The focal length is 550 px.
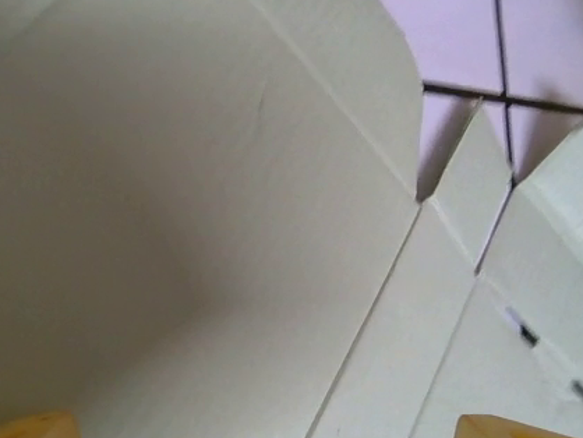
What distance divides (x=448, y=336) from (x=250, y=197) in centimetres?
8.4

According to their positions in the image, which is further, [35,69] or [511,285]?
[511,285]

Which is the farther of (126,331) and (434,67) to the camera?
(434,67)

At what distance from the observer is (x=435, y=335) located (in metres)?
0.17

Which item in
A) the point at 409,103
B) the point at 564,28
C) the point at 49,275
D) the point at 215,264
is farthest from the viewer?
the point at 564,28

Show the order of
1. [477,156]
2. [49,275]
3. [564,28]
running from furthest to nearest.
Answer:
[564,28], [477,156], [49,275]

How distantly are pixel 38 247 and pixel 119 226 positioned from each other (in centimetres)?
1.6

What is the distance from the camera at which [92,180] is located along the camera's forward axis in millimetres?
107

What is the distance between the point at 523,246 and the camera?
20.5 cm

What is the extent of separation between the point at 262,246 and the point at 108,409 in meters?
0.05

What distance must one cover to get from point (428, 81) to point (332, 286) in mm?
76

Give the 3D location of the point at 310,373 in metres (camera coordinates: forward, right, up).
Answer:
(0.138, 0.005, -0.039)

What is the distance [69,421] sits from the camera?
86 mm

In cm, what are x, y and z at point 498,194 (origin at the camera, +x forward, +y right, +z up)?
(19.7, 7.2, 0.8)

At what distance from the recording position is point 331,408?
0.464 feet

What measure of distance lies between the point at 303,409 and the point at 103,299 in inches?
2.30

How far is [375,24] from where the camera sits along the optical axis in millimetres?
163

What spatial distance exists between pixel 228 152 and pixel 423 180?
0.231ft

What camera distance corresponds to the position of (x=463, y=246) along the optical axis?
182 mm

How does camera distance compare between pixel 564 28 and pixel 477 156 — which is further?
pixel 564 28

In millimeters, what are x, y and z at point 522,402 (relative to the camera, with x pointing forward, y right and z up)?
(197, 82, -65)

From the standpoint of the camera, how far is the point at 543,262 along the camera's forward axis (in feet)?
0.70

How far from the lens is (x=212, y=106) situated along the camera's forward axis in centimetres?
12.6
